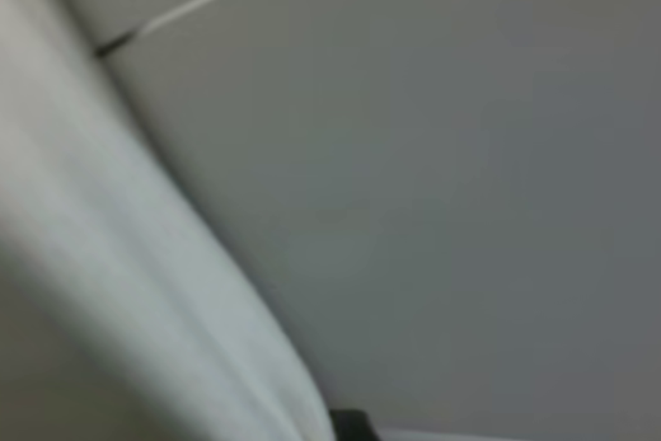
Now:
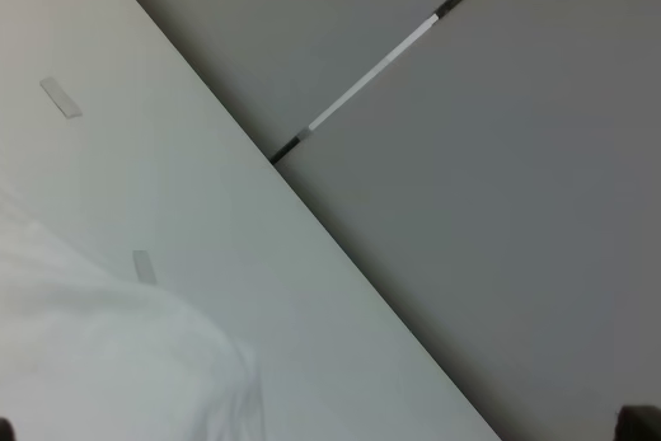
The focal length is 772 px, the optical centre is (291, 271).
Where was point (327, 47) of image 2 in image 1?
[104, 29]
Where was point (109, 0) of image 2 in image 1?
out of view
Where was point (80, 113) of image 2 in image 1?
out of view
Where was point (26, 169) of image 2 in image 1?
out of view
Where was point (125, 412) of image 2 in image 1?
out of view
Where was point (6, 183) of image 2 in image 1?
out of view
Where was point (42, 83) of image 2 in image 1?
out of view
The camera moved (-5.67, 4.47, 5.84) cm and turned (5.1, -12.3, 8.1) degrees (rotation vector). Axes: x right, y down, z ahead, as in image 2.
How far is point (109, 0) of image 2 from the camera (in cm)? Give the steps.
Same point in image 1: out of view, so can't triangulate
Depth by eye ≈ 58.7 cm
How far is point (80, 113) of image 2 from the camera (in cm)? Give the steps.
Same point in image 1: out of view, so can't triangulate
Depth by eye ≈ 53.1 cm
